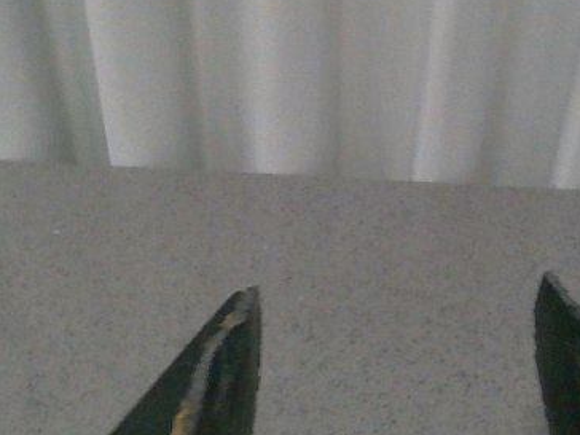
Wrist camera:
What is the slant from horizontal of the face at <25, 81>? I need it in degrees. Approx. 87 deg.
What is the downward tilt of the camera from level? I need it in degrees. Approx. 32 deg.
